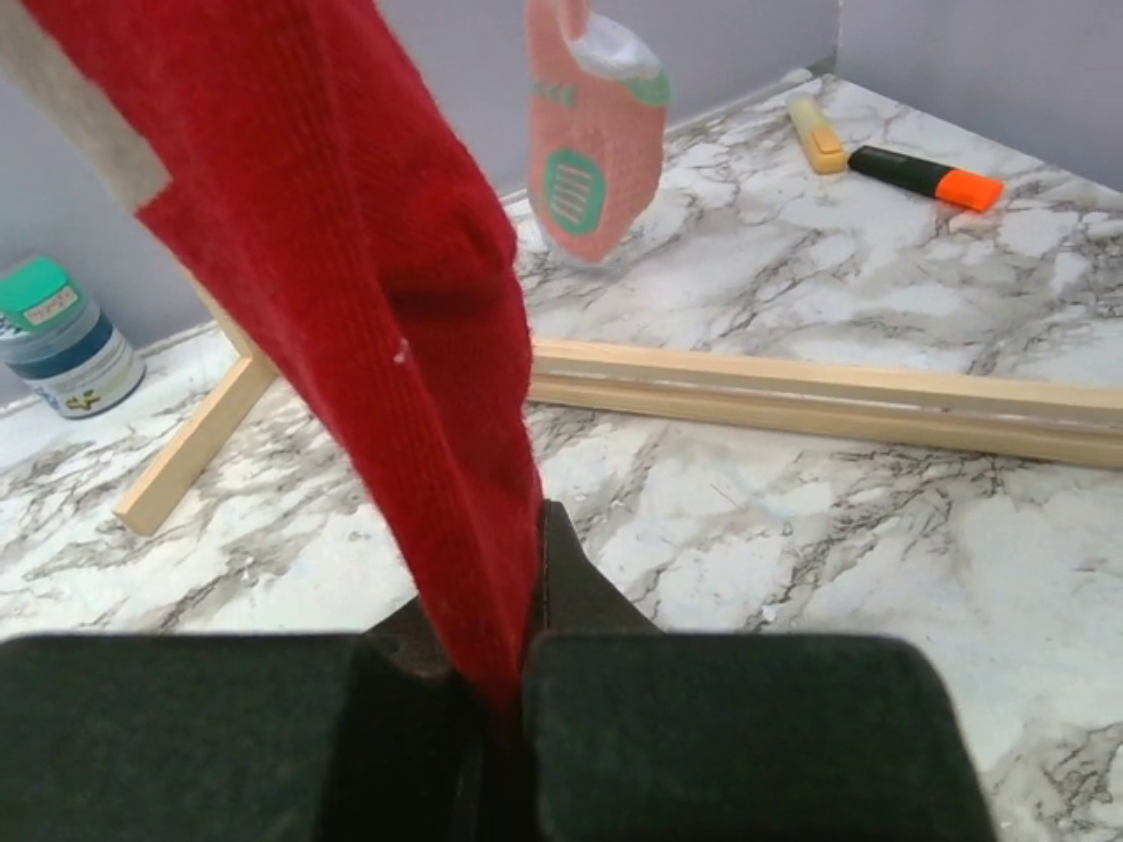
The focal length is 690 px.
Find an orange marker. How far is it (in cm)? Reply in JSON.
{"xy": [965, 188], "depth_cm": 45.7}
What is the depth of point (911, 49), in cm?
57.6
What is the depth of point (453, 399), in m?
0.08
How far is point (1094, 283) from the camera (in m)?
0.40
